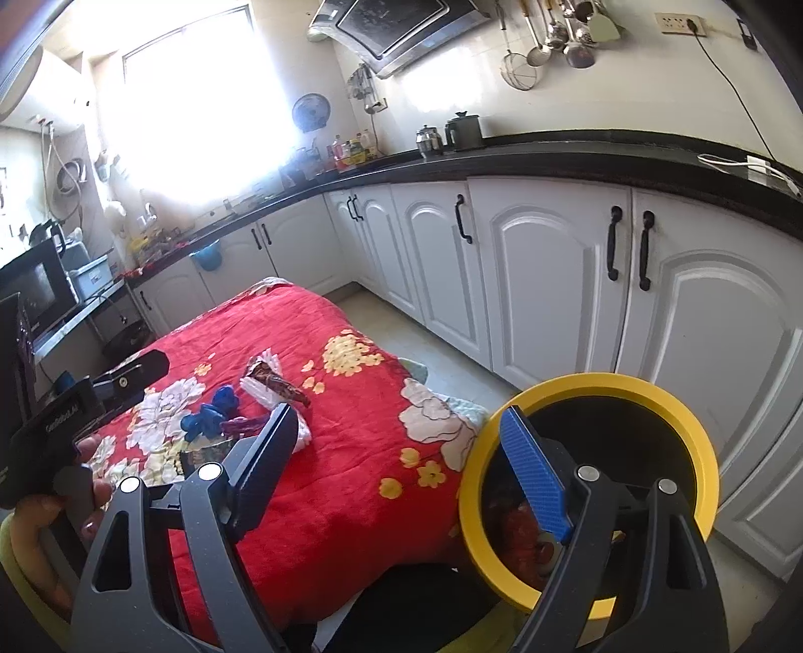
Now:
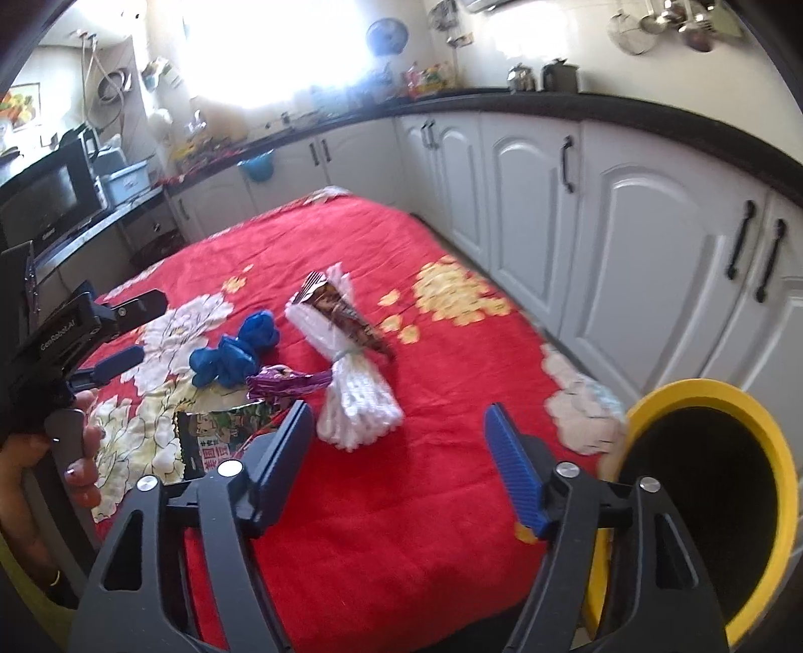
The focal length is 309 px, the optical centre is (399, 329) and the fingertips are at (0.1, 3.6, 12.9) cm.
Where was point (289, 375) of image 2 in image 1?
[245, 420]
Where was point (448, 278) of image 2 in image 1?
[343, 346]
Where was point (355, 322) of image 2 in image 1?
[281, 384]
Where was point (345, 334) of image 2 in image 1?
[276, 393]
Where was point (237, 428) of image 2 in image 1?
[218, 457]
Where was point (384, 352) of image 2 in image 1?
[302, 401]
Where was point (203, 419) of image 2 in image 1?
[196, 454]
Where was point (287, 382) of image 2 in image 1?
[244, 423]
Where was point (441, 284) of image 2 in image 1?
[338, 351]
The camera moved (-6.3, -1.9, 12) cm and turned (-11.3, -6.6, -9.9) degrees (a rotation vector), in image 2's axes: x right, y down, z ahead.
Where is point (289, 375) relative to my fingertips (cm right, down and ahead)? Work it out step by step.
Match in image 1: (245, 420)
Lens distortion: too large to triangulate
Depth ≈ 17.9 cm
Right of the camera ≈ -6.7 cm
Down from the camera ≈ 2.8 cm
From the fingertips = (right, down, depth) − fingertips = (-6.7, 2.8, 17.9) − (0.1, 3.6, 12.9) = (-6.8, -0.8, 5.0) cm
Between the fingers? no
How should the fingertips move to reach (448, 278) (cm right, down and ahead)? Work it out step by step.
Match in image 1: (343, 346)
Lens distortion: small
With the camera's turn undone = (343, 346) rotated by (11.3, 6.6, 9.9) degrees = (382, 278)
Shift in x = 382 − 448 = -66 px
Pixels from centre = 382 − 399 = -17 px
Depth = (focal length × move right − pixels from centre × move ahead) / shift = (309 × (-6.3) − (-17) × 12) / (-66) = (-1946.7 − (-204)) / (-66) = -1742.7 / (-66) = 26.4 cm
Right of the camera ≈ 4.3 cm
Down from the camera ≈ -4.5 cm
From the fingertips = (right, down, depth) − fingertips = (4.3, -4.5, 26.4) − (0.1, 3.6, 12.9) = (4.2, -8.1, 13.5) cm
Between the fingers? no
